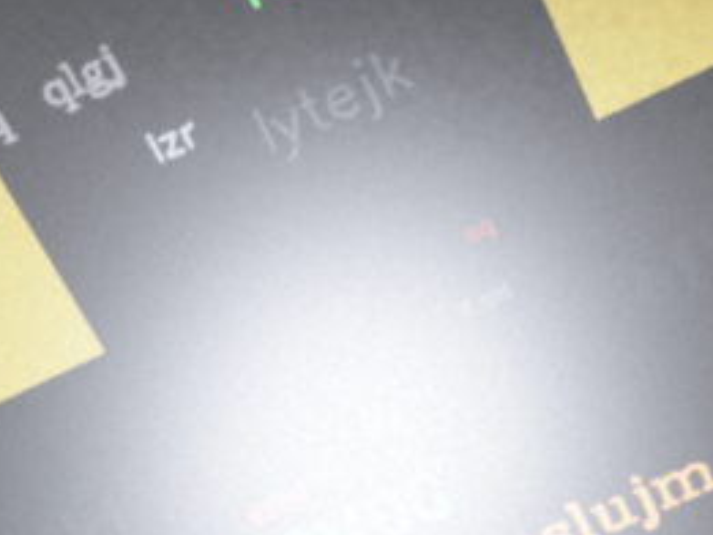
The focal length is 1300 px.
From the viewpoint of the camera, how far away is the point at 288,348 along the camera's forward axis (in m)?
0.130

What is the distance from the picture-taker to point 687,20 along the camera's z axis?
4.69 inches

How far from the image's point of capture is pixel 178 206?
126mm

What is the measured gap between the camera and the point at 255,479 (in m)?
0.135

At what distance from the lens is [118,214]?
0.127 m

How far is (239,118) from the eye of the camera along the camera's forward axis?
4.86 inches

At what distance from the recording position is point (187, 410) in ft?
0.435

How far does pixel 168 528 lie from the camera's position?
0.137 metres
